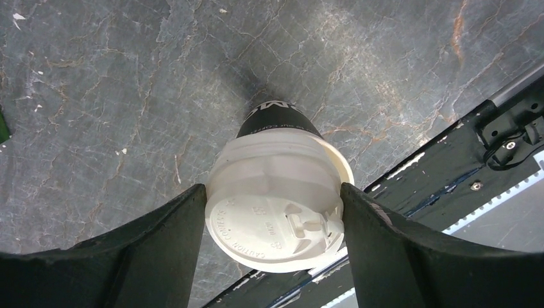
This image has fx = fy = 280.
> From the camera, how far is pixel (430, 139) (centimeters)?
28 centimeters
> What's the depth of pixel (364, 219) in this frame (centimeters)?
11 centimeters
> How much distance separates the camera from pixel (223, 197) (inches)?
6 inches
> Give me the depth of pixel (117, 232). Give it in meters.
0.09 meters
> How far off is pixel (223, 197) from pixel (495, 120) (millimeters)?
277 millimeters
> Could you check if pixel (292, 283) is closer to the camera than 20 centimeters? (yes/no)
no
